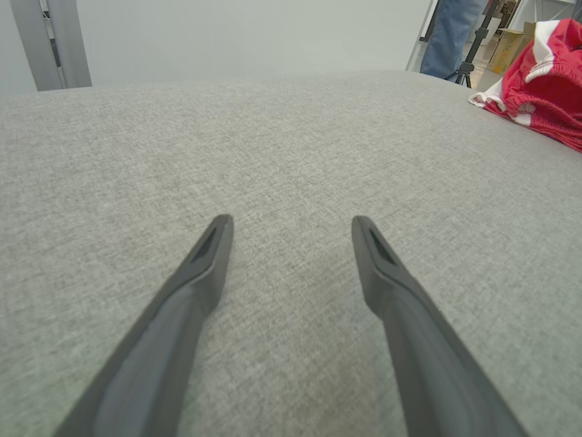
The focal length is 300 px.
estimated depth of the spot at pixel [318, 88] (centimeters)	37.7
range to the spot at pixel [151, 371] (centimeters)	7.5
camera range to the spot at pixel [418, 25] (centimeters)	89.2
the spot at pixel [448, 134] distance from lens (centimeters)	32.6
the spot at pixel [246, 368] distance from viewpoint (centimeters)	10.7
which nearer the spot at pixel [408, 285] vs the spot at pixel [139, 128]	spot at pixel [408, 285]
